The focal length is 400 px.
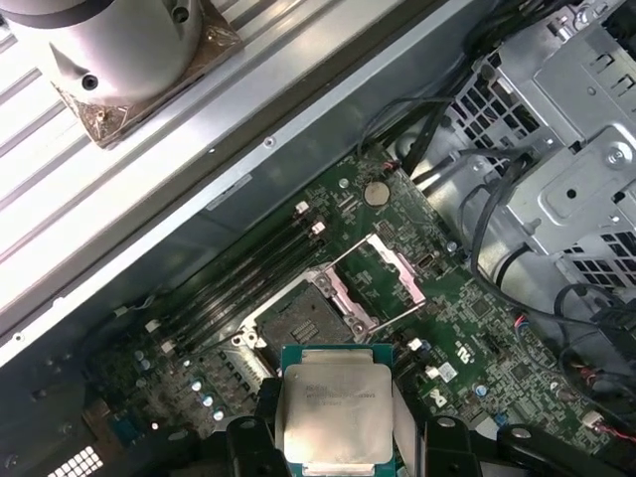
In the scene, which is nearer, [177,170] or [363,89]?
[363,89]

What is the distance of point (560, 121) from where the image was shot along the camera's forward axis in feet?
0.792

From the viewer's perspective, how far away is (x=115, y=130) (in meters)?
0.342

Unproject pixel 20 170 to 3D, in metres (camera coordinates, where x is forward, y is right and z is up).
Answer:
(0.352, -0.267, 0.066)

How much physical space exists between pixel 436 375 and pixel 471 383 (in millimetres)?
40

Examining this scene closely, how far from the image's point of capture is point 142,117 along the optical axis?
13.70 inches

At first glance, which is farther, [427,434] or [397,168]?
[397,168]

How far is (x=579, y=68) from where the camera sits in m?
0.241

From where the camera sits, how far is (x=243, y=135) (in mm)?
172

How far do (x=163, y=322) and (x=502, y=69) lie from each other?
29.7cm

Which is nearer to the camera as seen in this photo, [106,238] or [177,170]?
[106,238]

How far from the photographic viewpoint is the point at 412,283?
0.311m

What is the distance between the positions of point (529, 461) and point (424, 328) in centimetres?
21.6

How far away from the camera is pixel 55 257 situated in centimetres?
34.5

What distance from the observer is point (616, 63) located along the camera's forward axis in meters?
0.242

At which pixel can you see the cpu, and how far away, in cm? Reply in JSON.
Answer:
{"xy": [333, 411], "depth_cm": 15.4}

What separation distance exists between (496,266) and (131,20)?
13.28 inches

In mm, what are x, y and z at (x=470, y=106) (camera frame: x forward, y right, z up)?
(298, 118, 103)
